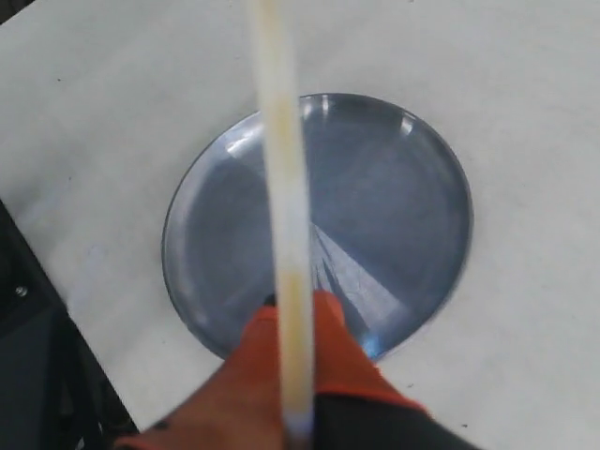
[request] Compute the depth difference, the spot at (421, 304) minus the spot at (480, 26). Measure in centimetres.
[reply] -12.3 centimetres
